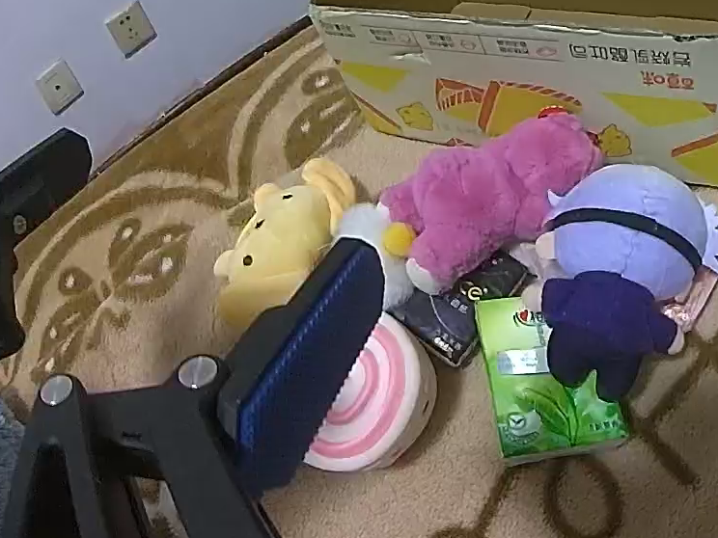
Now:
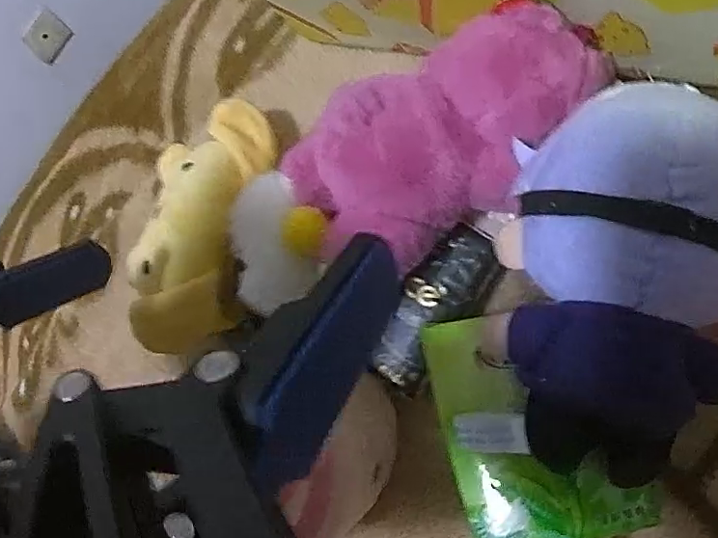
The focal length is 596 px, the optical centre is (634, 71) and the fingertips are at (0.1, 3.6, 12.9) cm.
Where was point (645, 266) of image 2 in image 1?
[627, 249]
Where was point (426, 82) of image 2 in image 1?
[494, 152]
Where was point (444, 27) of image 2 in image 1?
[495, 128]
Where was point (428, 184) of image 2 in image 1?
[492, 212]
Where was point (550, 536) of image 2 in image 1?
[554, 437]
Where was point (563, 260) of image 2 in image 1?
[580, 248]
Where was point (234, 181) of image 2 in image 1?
[325, 211]
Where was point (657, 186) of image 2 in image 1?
[637, 207]
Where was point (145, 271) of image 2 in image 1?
[244, 264]
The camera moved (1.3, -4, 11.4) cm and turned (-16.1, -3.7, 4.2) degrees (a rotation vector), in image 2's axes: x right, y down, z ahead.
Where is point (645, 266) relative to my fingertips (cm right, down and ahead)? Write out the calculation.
Same point in image 1: (627, 249)
Lens distortion: small
Corrected for the turn = (627, 249) rotated by (16.1, 3.7, -4.2) degrees = (672, 75)
Parallax in y = 75 - 266 = -191 px
Pixels from centre = 75 - 71 = 4 px
Depth = (focal length * move down - pixels from centre * move ahead) / parallax = (596 * (-4) - 4 * 11.4) / (-191) = (-2384 - 45.6) / (-191) = -2429.6 / (-191) = 12.7 cm
Right of the camera = (x - centre x) * depth / focal length = (645 - 634) * 12.7 / 596 = 0.2 cm
Down from the camera = (y - centre y) * depth / focal length = (266 - 71) * 12.7 / 596 = 4.2 cm
Offset = (right, down, depth) - fingertips = (0.2, 4.2, 12.7) - (0.1, 3.6, 12.9) = (0.1, 0.6, -0.2) cm
Between the fingers? yes
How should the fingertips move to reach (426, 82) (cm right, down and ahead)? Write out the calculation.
Same point in image 1: (494, 152)
Lens distortion: small
Corrected for the turn = (494, 152) rotated by (16.1, 3.7, -4.2) degrees = (534, -8)
Parallax in x = 534 - 426 = 108 px
Pixels from centre = 534 - 634 = -100 px
Depth = (focal length * move right - pixels from centre * move ahead) / parallax = (596 * 1.3 - (-100) * 11.4) / 108 = (774.8 - (-1140)) / 108 = 1914.8 / 108 = 17.7 cm
Right of the camera ≈ -6.5 cm
Down from the camera ≈ 0.3 cm
Offset = (right, down, depth) - fingertips = (-6.5, 0.3, 17.7) - (0.1, 3.6, 12.9) = (-6.6, -3.3, 4.8) cm
Between the fingers? no
